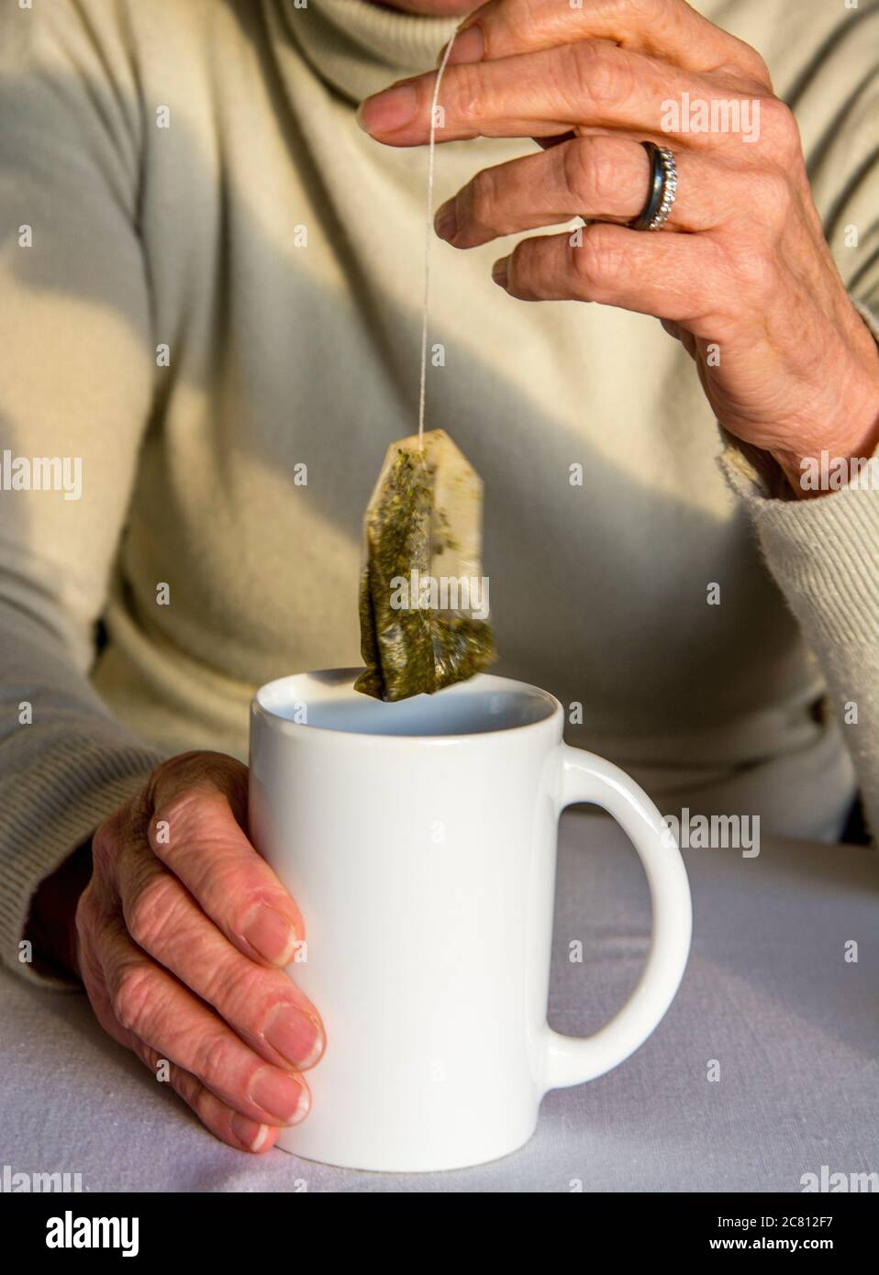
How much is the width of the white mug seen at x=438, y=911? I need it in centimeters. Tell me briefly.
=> 10.7 cm wide.
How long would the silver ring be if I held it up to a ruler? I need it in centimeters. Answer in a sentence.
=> That's around 2.0 cm.
